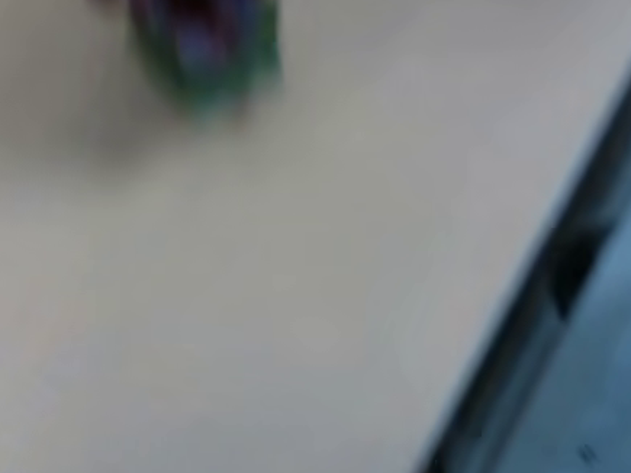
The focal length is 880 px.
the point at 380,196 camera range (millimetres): 397
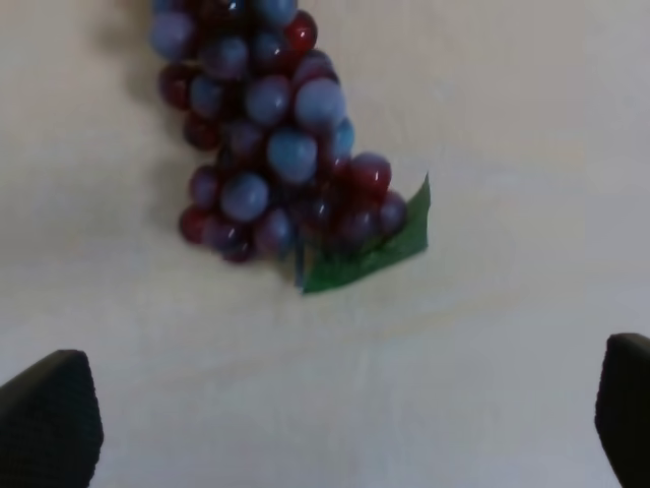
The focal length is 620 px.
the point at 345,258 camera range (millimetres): 252
